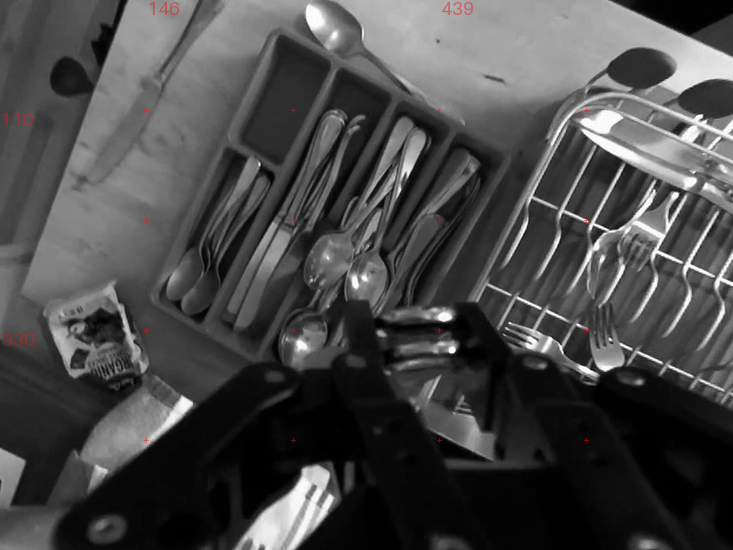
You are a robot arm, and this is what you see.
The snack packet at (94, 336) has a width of 0.090 m.
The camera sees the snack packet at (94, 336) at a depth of 0.610 m.
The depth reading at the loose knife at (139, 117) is 0.601 m.
